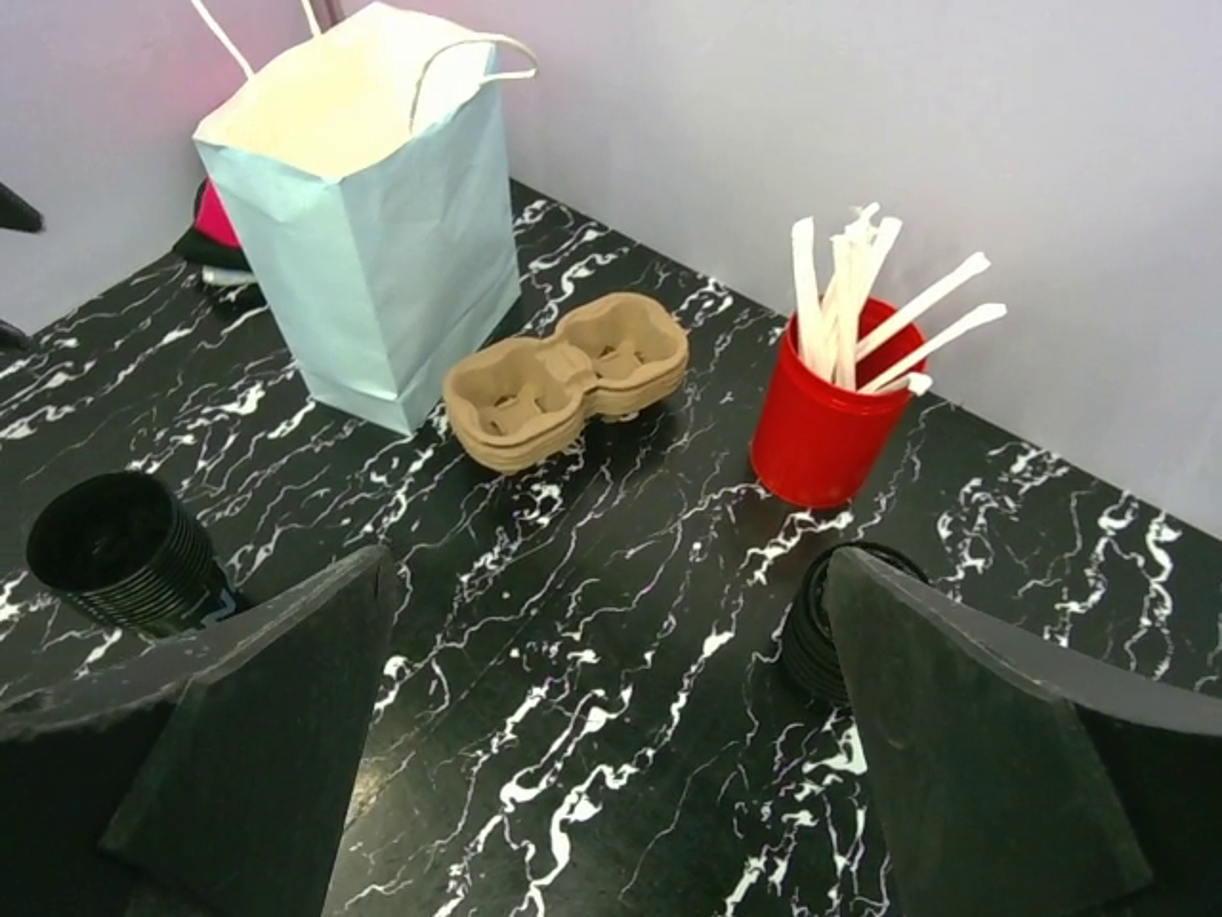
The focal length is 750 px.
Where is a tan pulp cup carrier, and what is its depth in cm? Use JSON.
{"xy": [520, 400], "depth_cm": 66.7}
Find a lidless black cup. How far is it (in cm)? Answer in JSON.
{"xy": [117, 545], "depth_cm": 51.3}
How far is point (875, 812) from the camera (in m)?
0.517
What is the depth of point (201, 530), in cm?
50.2
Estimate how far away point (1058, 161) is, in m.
0.523
